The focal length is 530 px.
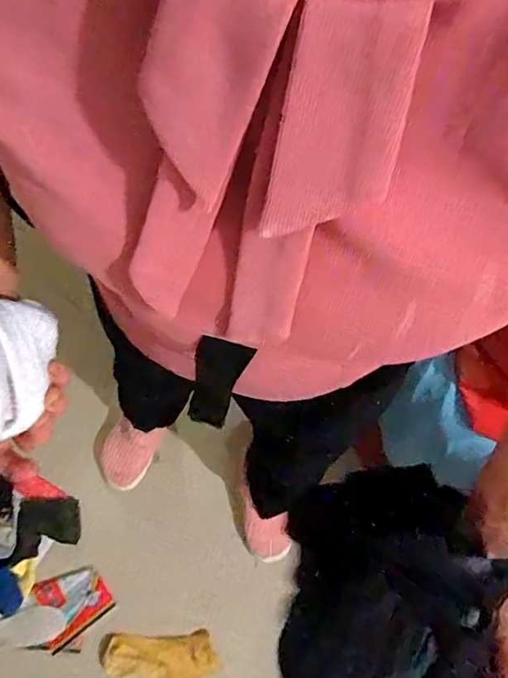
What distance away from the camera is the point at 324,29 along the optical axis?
0.432ft

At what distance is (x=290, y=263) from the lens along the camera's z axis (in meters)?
0.206

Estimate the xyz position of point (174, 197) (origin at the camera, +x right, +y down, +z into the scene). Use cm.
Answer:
(-3.0, -5.3, 19.3)

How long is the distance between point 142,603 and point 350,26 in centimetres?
116.7

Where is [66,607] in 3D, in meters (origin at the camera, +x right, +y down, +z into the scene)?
(-0.381, 0.540, 1.057)

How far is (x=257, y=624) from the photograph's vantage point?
1086 mm

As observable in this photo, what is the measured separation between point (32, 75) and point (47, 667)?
3.797ft

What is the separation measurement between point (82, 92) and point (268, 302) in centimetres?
10.9

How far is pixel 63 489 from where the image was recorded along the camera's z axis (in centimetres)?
115.4

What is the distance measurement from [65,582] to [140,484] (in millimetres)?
242

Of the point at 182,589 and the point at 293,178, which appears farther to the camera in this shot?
the point at 182,589

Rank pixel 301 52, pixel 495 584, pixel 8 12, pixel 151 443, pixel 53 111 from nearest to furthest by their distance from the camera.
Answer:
pixel 301 52 → pixel 8 12 → pixel 53 111 → pixel 495 584 → pixel 151 443

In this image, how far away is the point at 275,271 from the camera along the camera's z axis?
0.692ft

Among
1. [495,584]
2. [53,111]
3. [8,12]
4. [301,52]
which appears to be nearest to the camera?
[301,52]

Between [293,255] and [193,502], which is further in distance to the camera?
[193,502]

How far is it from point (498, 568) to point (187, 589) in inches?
36.58

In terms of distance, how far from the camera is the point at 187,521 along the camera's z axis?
117.8 centimetres

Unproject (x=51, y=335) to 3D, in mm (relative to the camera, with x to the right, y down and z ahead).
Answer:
(-148, -3, 371)

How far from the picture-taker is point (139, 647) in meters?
1.041

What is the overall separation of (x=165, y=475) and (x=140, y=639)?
1.054ft

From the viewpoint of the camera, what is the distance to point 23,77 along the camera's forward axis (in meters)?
0.183

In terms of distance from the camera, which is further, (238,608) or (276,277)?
(238,608)

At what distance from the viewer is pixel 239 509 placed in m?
1.174
